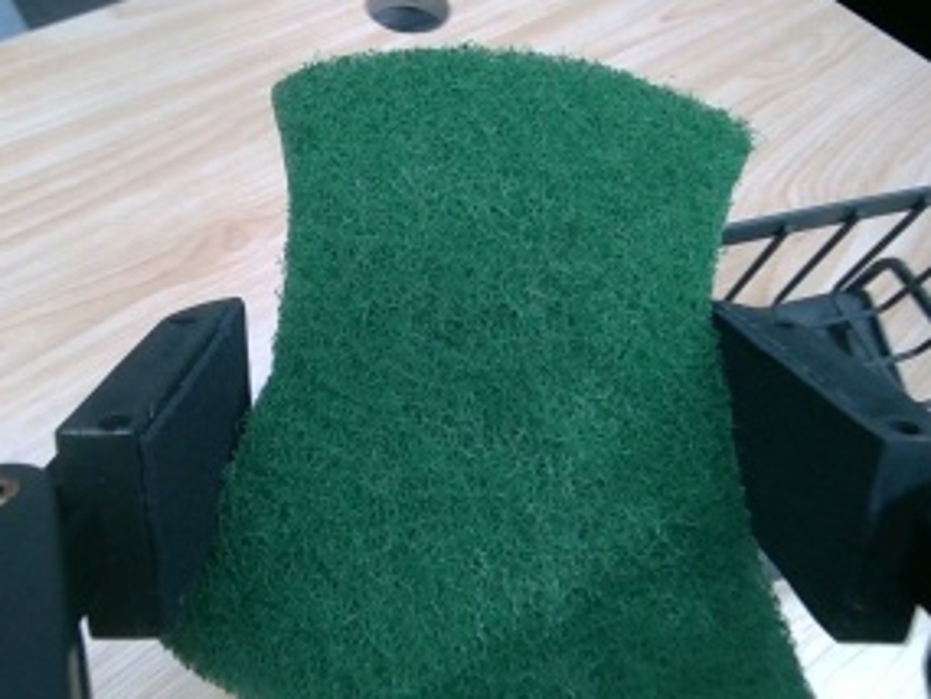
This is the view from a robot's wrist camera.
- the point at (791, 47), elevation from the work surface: 0.0cm.
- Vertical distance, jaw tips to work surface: 16.0cm.
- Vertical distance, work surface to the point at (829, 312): 4.0cm.
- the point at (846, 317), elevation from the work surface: 4.6cm.
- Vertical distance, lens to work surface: 25.9cm.
